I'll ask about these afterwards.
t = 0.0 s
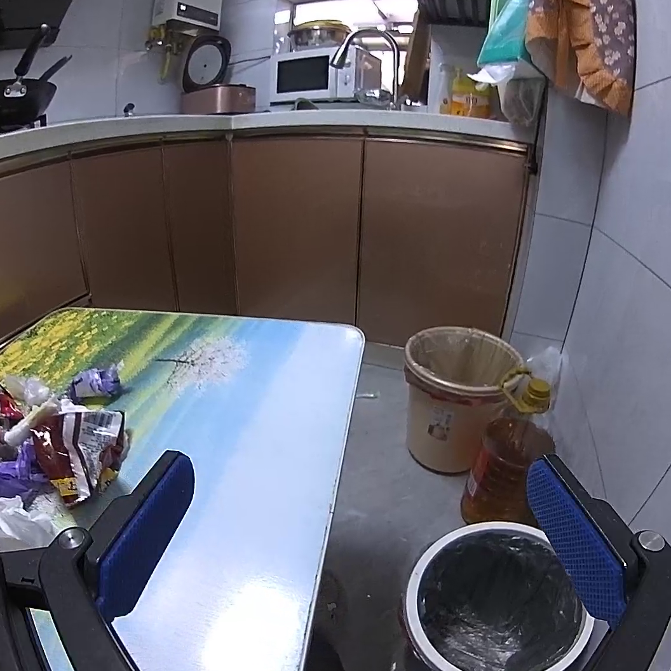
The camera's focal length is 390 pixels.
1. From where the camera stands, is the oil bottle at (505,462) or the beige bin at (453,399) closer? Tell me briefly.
The oil bottle.
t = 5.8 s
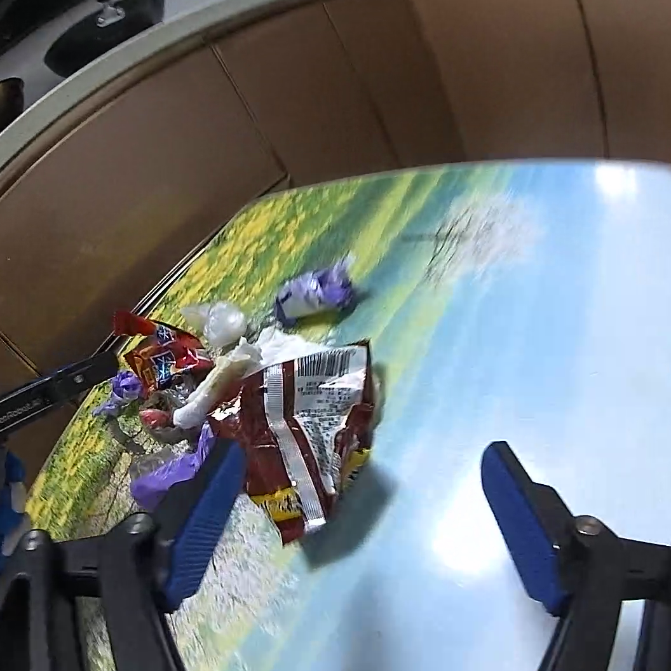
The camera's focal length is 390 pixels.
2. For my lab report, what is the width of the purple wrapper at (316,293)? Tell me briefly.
Just about 1.3 inches.
